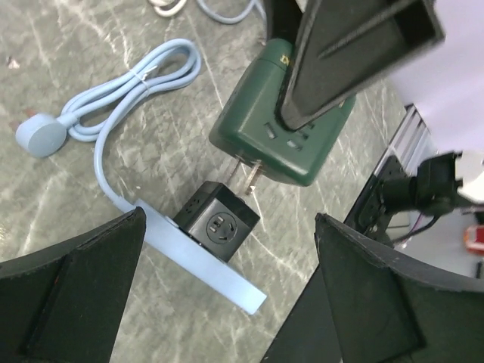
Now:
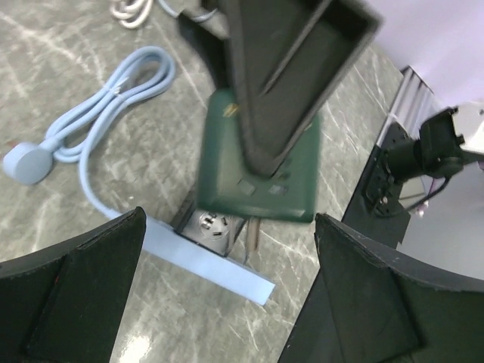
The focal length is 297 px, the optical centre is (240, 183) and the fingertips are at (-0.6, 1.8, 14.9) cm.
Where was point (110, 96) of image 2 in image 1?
[136, 81]
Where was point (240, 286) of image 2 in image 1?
[231, 292]
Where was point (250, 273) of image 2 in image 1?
[244, 280]
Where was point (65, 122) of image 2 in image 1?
[86, 99]
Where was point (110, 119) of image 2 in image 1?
[131, 104]
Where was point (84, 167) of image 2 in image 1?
[100, 147]
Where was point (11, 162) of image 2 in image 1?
[26, 132]
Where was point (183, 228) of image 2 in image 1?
[189, 227]
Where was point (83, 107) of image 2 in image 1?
[107, 88]
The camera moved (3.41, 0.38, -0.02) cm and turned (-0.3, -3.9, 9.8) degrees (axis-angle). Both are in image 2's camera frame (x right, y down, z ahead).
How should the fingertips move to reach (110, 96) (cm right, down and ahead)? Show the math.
Same point in image 1: (136, 81)
Lens distortion: small
With the camera's turn undone = (136, 81) rotated by (0.3, 3.9, -9.8) degrees = (142, 99)
Parallax in x = 142 - 110 = 32 px
Pixels from centre = 142 - 240 = -98 px
Depth = (focal length * move right - pixels from centre * move ahead) / parallax = (297 * 3.41 - (-98) * (-0.02)) / 32 = (1012.77 - 1.96) / 32 = 1010.81 / 32 = 31.6 cm
Right of the camera: about -14.0 cm
Down from the camera: about -9.3 cm
Offset = (right, down, depth) - fingertips = (-14.0, -9.3, 31.6) - (-0.6, 1.8, 14.9) = (-13.4, -11.1, 16.7) cm
Between the fingers? no
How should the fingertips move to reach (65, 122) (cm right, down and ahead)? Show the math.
Same point in image 1: (86, 99)
Lens distortion: small
With the camera's turn undone = (86, 99) rotated by (0.3, 3.9, -9.8) degrees = (99, 125)
Parallax in x = 99 - 65 = 34 px
Pixels from centre = 99 - 240 = -141 px
Depth = (focal length * move right - pixels from centre * move ahead) / parallax = (297 * 3.41 - (-141) * (-0.02)) / 34 = (1012.77 - 2.82) / 34 = 1009.95 / 34 = 29.7 cm
Right of the camera: about -17.8 cm
Down from the camera: about -6.2 cm
Offset = (right, down, depth) - fingertips = (-17.8, -6.2, 29.7) - (-0.6, 1.8, 14.9) = (-17.2, -8.0, 14.8) cm
Between the fingers? no
